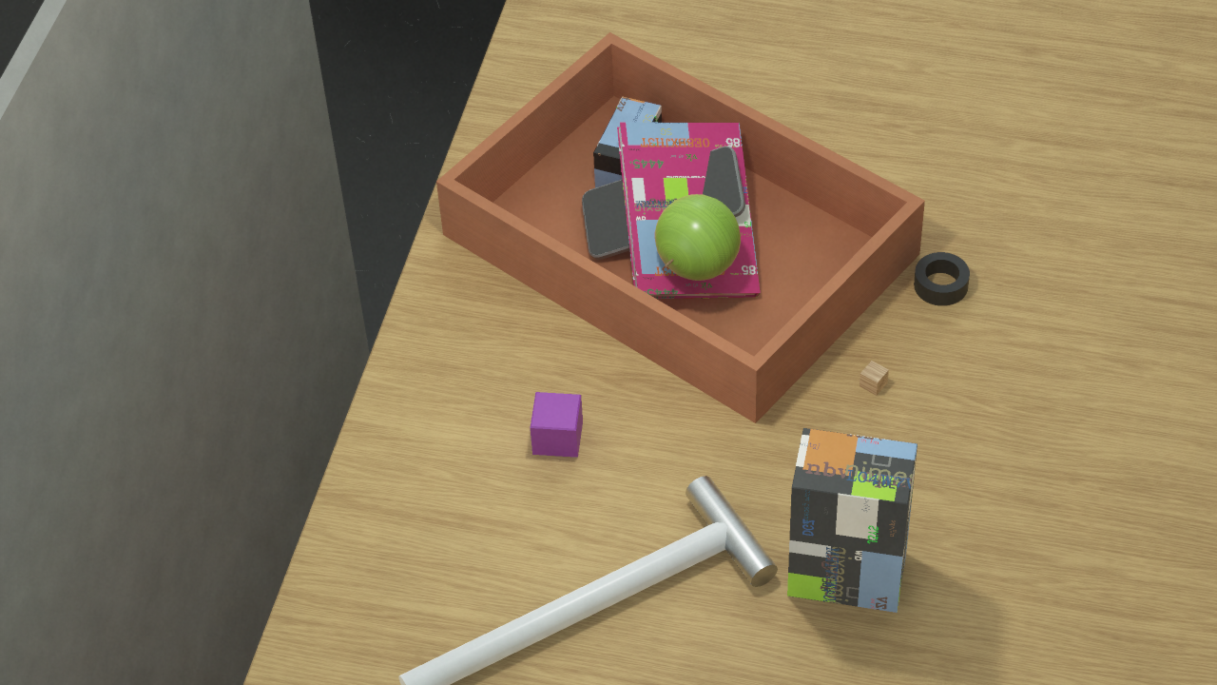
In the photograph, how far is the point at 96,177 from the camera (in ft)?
7.70

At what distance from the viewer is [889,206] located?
227.7 centimetres

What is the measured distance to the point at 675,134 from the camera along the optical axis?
2.30 meters

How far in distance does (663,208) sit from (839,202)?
0.583 ft

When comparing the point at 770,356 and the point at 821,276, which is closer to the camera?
the point at 770,356

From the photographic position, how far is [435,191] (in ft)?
7.84

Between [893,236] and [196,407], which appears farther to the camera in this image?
[196,407]

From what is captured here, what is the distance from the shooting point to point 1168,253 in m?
2.30

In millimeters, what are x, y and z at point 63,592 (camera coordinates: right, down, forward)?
(-547, 251, 2428)

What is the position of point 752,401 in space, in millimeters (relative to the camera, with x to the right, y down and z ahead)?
(129, 53, 2168)

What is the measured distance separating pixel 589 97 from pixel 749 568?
0.59 meters

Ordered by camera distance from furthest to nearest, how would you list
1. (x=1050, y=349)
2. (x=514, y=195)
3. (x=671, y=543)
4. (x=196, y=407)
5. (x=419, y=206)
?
(x=419, y=206) > (x=196, y=407) > (x=514, y=195) > (x=1050, y=349) > (x=671, y=543)

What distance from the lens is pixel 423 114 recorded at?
3792 mm

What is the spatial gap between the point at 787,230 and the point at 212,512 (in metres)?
0.87

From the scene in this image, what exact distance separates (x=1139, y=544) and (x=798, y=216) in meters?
0.48

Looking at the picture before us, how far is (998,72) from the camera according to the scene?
8.101 feet

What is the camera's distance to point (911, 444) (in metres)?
1.97

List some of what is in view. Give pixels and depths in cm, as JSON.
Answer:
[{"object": "block", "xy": [874, 378], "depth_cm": 219.3}]
